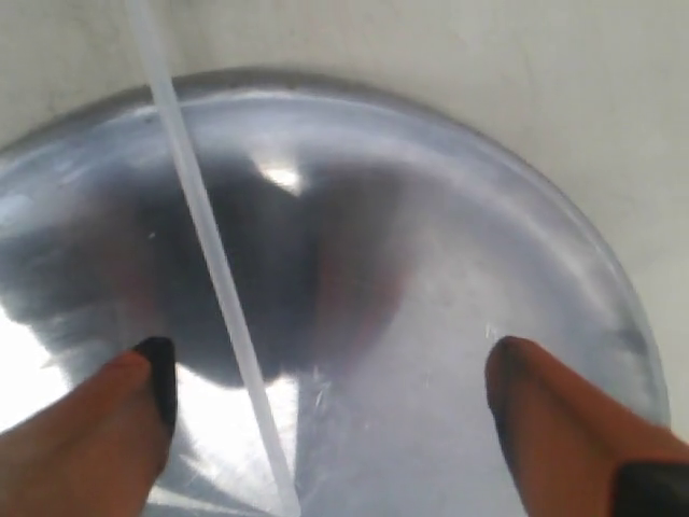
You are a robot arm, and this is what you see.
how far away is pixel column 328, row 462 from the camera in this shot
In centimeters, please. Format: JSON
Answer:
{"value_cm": 16.0}
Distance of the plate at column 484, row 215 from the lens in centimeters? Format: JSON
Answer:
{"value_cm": 15.6}
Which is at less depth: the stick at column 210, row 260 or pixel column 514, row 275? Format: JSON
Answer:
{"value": "stick at column 210, row 260"}
